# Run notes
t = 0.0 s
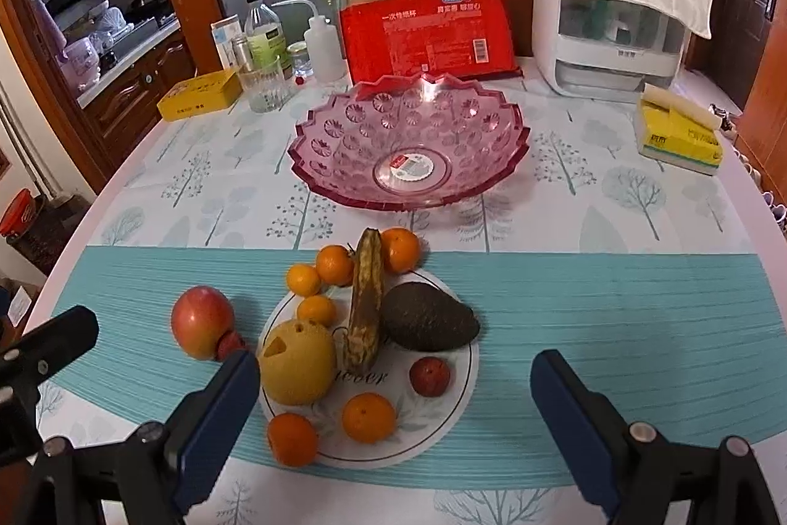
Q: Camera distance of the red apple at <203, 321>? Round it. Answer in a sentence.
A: In camera coordinates, the red apple at <203, 321> has a depth of 0.30 metres.
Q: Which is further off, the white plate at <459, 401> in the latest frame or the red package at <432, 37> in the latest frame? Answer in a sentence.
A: Of the pair the white plate at <459, 401> in the latest frame and the red package at <432, 37> in the latest frame, the one farther out is the red package.
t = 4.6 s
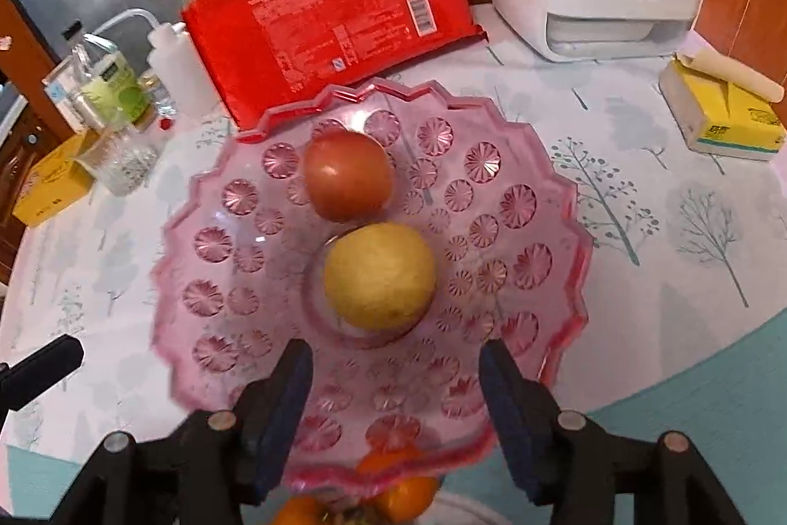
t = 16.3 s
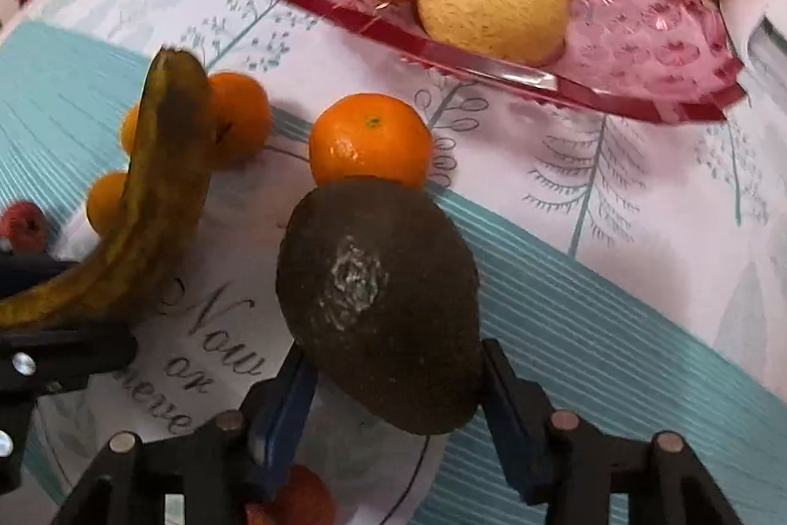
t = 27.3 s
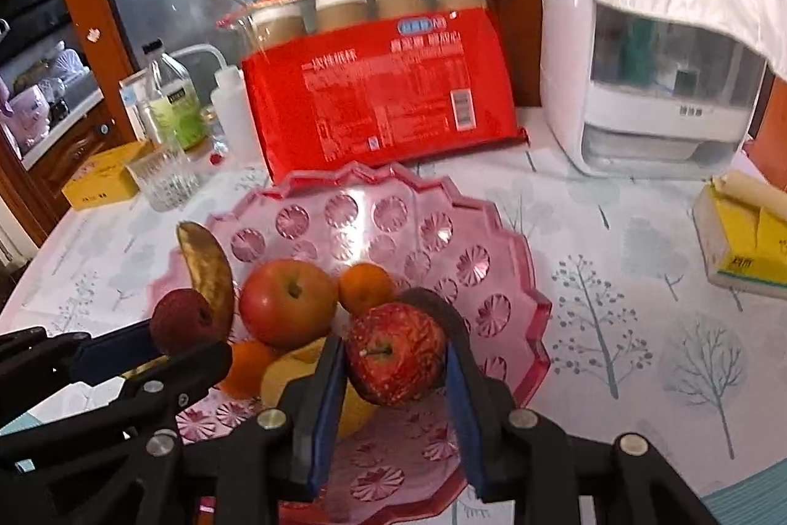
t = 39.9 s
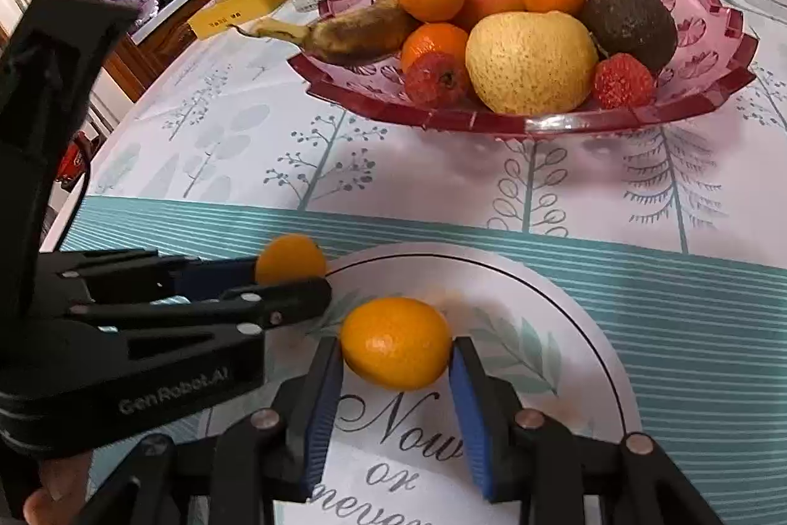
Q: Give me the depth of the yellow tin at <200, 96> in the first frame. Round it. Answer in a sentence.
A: The estimated depth of the yellow tin at <200, 96> in the first frame from the camera is 0.64 metres.
